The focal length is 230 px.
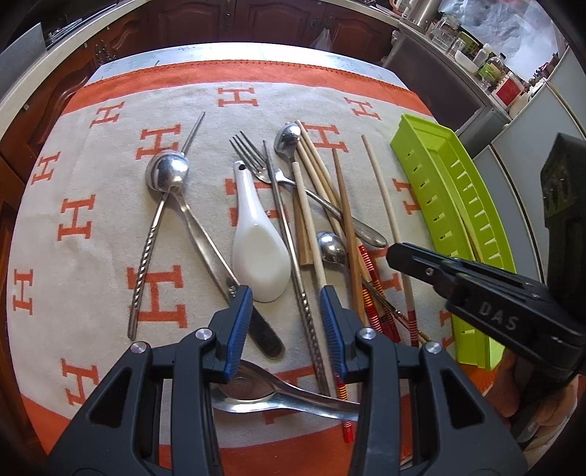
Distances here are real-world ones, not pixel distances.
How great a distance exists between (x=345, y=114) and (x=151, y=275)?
11.00 inches

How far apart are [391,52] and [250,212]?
1.143 m

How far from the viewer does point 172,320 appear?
0.133 metres

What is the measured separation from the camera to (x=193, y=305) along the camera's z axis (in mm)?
141

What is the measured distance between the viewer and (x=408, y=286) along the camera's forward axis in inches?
6.78

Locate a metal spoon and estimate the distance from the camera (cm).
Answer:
(278,397), 12.2 cm

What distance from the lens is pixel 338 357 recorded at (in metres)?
0.070

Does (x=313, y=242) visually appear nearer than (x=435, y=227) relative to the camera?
Yes

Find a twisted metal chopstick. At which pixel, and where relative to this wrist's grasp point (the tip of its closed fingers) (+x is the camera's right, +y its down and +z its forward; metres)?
(293, 264), offset (0.005, -0.010, 0.035)

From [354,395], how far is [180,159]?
243 mm

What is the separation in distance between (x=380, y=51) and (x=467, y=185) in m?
1.006

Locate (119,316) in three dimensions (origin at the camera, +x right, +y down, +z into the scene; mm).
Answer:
(-123, 64, 123)

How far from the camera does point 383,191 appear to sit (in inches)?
8.02

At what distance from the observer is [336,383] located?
0.134 metres

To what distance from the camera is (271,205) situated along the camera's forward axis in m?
0.184

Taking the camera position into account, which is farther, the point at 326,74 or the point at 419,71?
the point at 419,71

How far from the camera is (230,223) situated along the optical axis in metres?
0.171

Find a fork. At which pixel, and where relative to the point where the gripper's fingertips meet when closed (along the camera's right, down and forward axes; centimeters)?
[256,161], offset (-2.8, -9.7, 6.7)

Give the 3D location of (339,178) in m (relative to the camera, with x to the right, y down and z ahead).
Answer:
(0.049, -0.048, 0.203)

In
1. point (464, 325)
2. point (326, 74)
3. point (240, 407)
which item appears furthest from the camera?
point (326, 74)

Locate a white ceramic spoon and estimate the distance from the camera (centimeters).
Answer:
[258,249], 15.0 centimeters
